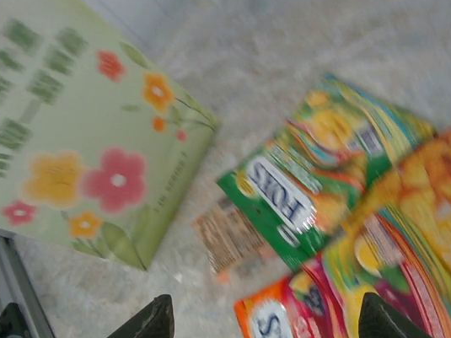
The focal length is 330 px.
Tell me the distance from the viewpoint to the green packet seen at (x=303, y=181). (Unit: inches) Number only.
Answer: 11.3
I'm curious how long the green packet seen at (x=303, y=181) is. (Unit: inches) Number only.
Answer: 6.3
